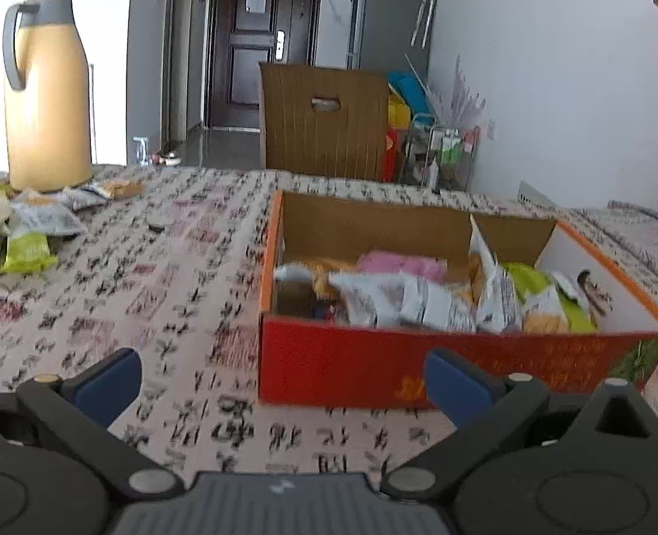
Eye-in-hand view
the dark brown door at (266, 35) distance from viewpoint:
4.25 m
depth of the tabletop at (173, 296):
0.37 m
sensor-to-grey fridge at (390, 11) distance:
2.71 m
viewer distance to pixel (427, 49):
2.84 m
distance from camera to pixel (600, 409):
0.08 m
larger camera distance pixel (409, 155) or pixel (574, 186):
Pixel (409, 155)
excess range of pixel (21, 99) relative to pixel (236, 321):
0.13 m
